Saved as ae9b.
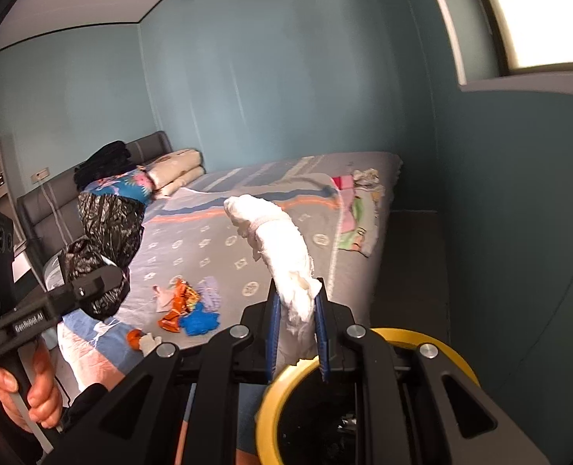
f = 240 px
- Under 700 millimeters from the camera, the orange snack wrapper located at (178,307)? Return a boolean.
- True
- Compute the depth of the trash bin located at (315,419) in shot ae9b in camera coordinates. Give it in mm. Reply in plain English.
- The estimated depth of the trash bin located at (315,419) in shot ae9b from the camera is 296 millimeters.
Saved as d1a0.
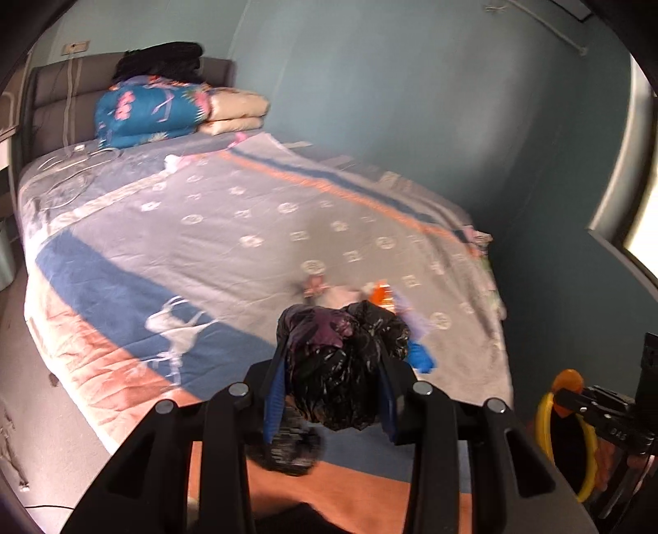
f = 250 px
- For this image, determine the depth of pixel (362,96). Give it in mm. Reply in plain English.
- Pixel (362,96) sits 1422 millimeters from the camera.
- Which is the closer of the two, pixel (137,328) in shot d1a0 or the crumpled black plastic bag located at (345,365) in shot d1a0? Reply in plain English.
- Between pixel (137,328) in shot d1a0 and the crumpled black plastic bag located at (345,365) in shot d1a0, the one that comes first in depth is the crumpled black plastic bag located at (345,365) in shot d1a0.
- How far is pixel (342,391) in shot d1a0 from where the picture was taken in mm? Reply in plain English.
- The depth of pixel (342,391) in shot d1a0 is 90 millimeters.
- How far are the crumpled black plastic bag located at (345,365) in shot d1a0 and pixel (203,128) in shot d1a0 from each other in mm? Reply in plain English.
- The distance separating the crumpled black plastic bag located at (345,365) in shot d1a0 and pixel (203,128) in shot d1a0 is roughly 1768 millimeters.
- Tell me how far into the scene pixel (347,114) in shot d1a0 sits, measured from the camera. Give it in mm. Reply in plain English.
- Pixel (347,114) in shot d1a0 sits 1538 millimeters from the camera.
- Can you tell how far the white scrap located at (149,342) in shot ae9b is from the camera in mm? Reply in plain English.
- The camera is separated from the white scrap located at (149,342) in shot ae9b by 425 millimeters.
